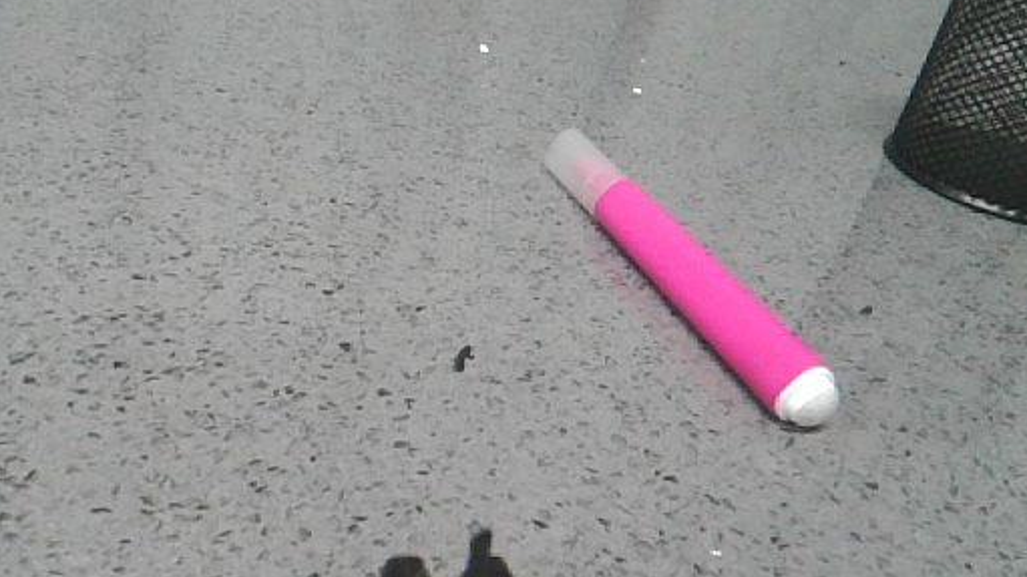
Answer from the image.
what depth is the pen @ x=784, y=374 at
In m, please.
Approximately 0.226 m.
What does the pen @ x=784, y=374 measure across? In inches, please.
Somewhere near 0.7 in.
